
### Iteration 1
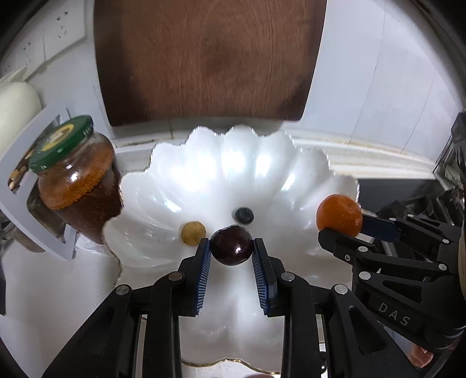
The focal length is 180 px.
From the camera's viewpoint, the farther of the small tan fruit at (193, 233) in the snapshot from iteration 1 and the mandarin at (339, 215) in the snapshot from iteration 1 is the small tan fruit.

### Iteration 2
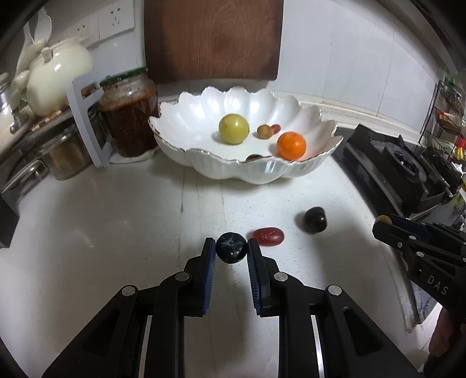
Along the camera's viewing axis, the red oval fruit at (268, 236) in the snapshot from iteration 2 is 7 inches out.
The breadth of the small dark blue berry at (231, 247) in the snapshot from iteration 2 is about 1 inch.
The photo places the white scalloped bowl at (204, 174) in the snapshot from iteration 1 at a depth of 10 inches.
